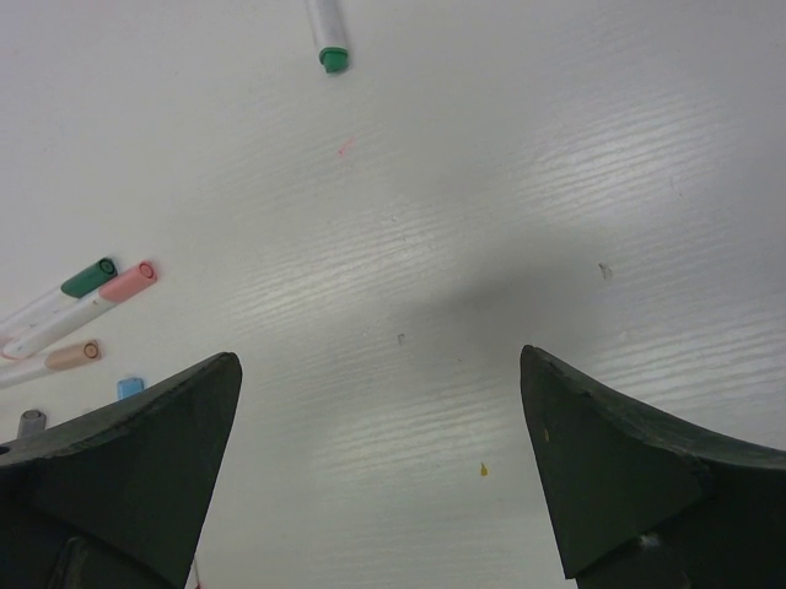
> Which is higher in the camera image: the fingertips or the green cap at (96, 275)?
the green cap at (96, 275)
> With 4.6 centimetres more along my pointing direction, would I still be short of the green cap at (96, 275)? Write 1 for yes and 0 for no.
1
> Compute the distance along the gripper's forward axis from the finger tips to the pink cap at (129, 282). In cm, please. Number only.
9.1
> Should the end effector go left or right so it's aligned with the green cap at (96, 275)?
left
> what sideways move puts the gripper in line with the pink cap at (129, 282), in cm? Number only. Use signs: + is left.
+13.6
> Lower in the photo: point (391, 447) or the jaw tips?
point (391, 447)
